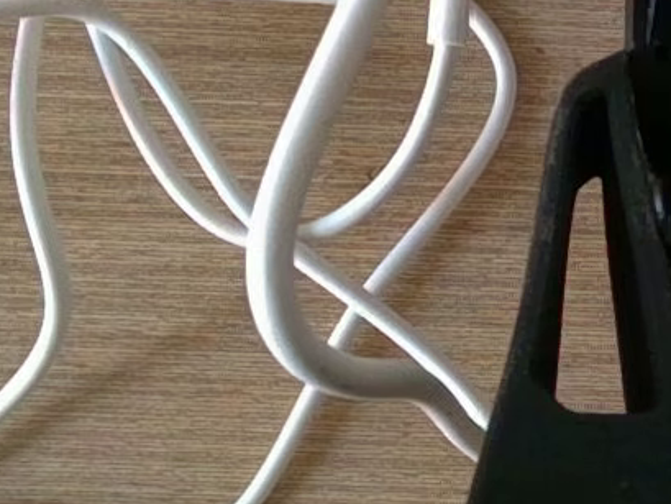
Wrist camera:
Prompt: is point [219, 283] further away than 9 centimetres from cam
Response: yep

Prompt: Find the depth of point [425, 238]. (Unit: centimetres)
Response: about 17.7 centimetres

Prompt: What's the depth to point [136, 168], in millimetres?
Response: about 189 millimetres

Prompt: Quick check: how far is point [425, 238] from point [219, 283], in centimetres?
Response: about 3.5 centimetres

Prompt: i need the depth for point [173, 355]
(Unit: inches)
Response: about 7.4 inches

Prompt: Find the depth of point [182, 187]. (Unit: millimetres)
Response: about 171 millimetres

